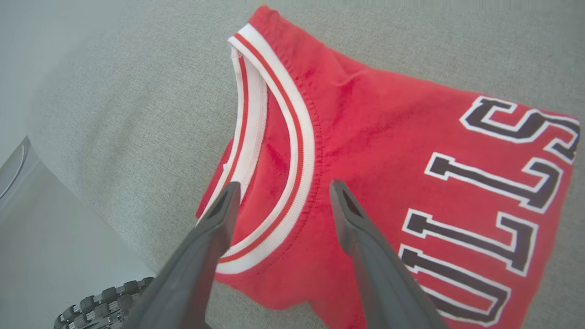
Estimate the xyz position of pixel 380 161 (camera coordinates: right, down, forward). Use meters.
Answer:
(0.053, -0.013, 0.136)

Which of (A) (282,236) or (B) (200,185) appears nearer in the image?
(A) (282,236)

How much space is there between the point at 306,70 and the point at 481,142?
11.4 centimetres

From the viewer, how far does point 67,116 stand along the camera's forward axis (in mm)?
298

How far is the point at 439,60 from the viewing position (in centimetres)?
18.2

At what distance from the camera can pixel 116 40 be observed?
0.32m

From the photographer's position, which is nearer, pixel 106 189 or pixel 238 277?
pixel 238 277

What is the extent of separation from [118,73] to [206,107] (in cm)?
17.2

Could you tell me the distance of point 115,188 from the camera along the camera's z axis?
0.781 ft

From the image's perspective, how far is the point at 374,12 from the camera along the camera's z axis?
0.22 m

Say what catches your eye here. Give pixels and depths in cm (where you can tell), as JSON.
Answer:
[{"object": "dark cable chain", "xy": [100, 297]}, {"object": "garment", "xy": [388, 137], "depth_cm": 13.7}]

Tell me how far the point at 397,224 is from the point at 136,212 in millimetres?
238

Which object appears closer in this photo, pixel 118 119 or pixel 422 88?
pixel 422 88

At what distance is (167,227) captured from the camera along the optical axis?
207 mm

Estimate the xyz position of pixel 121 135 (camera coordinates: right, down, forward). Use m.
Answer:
(-0.197, -0.054, 0.254)

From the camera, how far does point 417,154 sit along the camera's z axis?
130mm

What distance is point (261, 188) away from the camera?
0.17 m

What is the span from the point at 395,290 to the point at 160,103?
28.2 cm
